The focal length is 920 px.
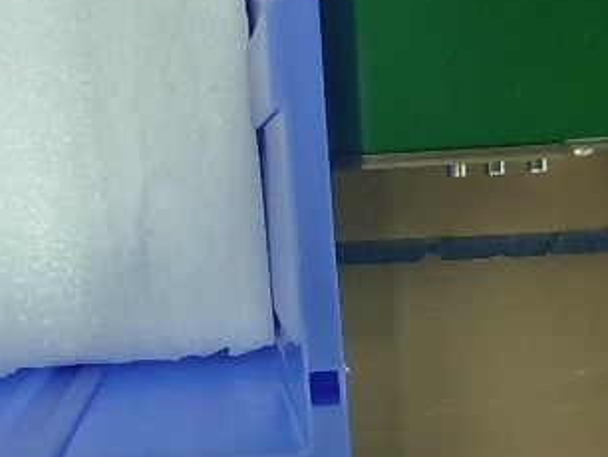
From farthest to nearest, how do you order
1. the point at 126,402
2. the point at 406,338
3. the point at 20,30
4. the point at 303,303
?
1. the point at 406,338
2. the point at 20,30
3. the point at 126,402
4. the point at 303,303

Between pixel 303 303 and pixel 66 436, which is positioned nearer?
pixel 303 303

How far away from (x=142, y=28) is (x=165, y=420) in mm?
156

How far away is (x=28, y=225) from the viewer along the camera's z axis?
0.36 metres

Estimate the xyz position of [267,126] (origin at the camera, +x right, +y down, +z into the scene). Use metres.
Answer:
(-0.013, -0.036, 0.322)

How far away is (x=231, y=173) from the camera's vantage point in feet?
1.21

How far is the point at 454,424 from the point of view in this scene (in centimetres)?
41.9

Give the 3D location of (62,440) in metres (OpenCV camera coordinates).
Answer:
(-0.078, 0.069, 0.289)

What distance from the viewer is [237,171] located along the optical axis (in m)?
0.37

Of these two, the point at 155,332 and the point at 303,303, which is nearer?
the point at 303,303

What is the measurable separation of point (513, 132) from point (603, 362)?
0.14 m

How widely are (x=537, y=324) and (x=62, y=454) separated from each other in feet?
0.75

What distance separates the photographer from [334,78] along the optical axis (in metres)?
0.33

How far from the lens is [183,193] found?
369 millimetres

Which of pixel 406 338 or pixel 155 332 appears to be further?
pixel 406 338

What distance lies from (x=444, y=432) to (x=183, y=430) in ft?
0.53

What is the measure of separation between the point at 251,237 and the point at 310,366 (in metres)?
0.11

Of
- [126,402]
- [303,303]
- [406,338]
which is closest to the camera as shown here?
[303,303]

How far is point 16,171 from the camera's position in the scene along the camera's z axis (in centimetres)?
36.1

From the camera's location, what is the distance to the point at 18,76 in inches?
14.15

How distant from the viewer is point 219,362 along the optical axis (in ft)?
1.23

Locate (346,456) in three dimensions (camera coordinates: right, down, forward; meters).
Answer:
(0.012, 0.067, 0.273)

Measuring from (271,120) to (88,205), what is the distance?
0.10 meters
